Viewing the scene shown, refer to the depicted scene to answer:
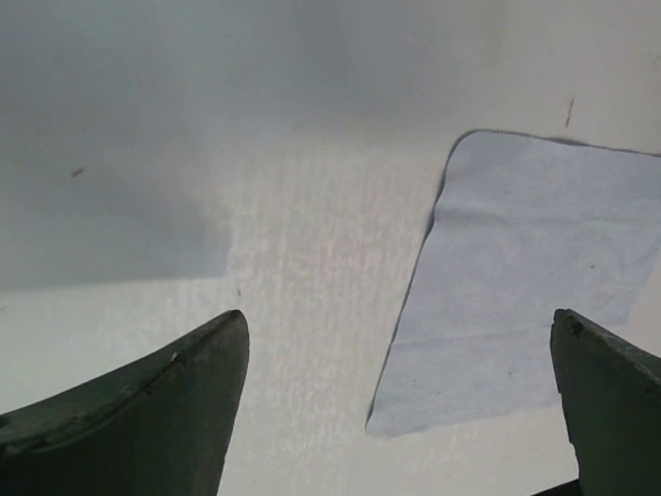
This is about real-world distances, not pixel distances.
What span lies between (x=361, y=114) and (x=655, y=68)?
11.6cm

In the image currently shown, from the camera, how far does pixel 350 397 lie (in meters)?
0.213

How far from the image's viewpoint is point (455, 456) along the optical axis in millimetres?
261

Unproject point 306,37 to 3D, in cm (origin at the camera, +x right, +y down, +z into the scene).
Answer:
(-0.6, -5.4, 14.0)

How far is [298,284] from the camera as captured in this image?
6.99 inches

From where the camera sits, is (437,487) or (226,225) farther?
(437,487)

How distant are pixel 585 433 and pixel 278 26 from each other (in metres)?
0.123

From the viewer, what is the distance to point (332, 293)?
18.4 cm

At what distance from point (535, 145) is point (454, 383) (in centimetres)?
11.0

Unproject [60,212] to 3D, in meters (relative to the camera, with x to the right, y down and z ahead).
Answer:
(-0.067, -0.009, 0.143)

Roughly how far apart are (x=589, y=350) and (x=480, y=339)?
113mm

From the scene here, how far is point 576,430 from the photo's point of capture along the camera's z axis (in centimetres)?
12.0

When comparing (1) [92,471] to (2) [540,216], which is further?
(2) [540,216]

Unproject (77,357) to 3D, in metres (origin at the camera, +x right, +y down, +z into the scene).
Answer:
(-0.073, 0.032, 0.165)

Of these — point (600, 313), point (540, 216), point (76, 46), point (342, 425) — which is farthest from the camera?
point (600, 313)

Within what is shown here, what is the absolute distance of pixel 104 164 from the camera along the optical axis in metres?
0.141

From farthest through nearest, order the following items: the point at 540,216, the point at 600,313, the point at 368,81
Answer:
1. the point at 600,313
2. the point at 540,216
3. the point at 368,81

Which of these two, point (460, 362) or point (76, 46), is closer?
point (76, 46)

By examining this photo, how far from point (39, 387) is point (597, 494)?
15.3 cm

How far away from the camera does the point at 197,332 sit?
0.128m

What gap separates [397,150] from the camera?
0.165 m

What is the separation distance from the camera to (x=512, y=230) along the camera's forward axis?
0.646ft

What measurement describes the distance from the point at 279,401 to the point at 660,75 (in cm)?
18.7
